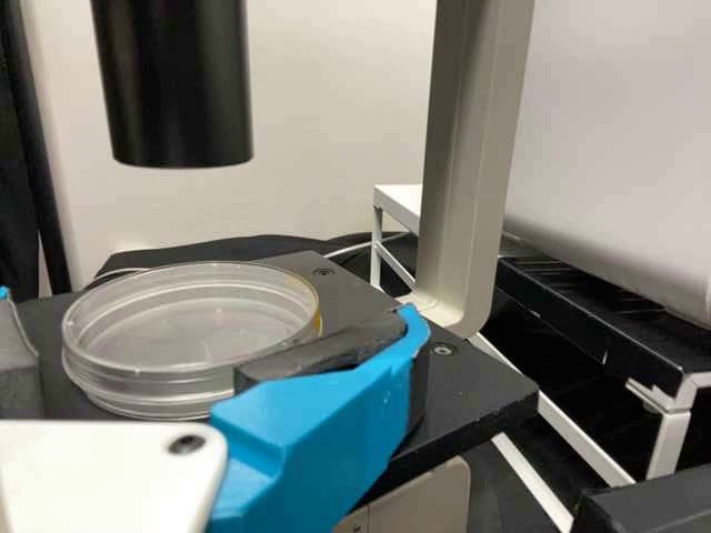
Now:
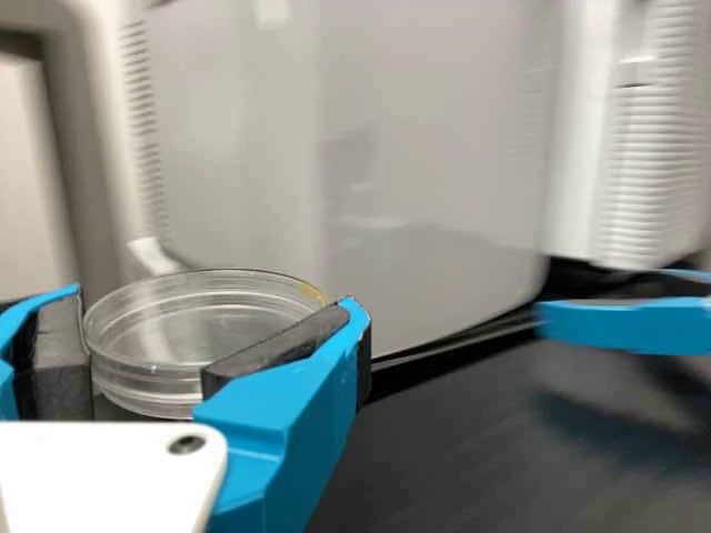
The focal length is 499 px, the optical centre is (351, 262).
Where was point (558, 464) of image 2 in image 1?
out of view
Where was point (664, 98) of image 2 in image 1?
out of view
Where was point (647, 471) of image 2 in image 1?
out of view
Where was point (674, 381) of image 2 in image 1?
out of view
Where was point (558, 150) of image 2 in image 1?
out of view
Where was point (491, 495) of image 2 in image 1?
out of view
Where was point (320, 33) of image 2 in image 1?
out of view
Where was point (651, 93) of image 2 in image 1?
out of view
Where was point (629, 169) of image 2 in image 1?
out of view
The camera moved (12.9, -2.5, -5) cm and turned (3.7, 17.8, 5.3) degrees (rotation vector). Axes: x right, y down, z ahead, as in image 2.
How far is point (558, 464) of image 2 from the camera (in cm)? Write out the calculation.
In image 1: out of view, so can't triangulate
Depth by eye ~ 25.5 cm
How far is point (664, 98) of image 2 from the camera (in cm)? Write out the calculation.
In image 1: out of view, so can't triangulate
Depth by eye ~ 41.3 cm
